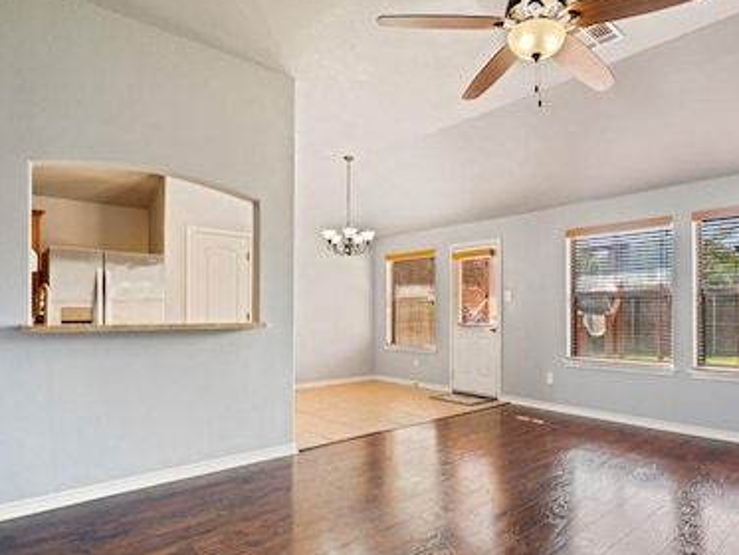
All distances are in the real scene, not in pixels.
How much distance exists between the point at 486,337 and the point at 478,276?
0.85 m

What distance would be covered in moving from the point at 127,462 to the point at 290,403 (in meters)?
1.08

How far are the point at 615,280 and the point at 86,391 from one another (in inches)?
176

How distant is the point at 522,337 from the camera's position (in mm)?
5591

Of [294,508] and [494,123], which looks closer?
[294,508]

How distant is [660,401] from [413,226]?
4.25 metres

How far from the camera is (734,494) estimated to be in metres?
2.43

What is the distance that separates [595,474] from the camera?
2960 millimetres

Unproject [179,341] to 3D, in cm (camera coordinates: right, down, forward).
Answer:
(-120, 45, 359)

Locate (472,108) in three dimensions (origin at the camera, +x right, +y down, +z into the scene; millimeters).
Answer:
(936, -1444, 4188)

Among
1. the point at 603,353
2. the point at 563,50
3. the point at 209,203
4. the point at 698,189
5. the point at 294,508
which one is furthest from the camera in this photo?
the point at 209,203

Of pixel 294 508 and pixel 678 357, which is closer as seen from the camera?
pixel 294 508

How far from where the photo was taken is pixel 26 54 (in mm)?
3217

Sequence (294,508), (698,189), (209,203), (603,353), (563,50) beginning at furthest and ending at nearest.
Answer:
(209,203), (603,353), (698,189), (294,508), (563,50)

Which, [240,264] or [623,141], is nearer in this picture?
[623,141]

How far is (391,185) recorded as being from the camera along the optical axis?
252 inches

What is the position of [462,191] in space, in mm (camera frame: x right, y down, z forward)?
(1183, -1022, 5801)

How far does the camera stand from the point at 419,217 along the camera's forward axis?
6.89 m

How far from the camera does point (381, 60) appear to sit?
3.50m

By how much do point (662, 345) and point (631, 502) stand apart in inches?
88.5

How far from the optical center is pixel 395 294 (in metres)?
7.94

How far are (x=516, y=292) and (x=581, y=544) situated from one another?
3905 millimetres

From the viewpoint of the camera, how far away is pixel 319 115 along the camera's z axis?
4588mm
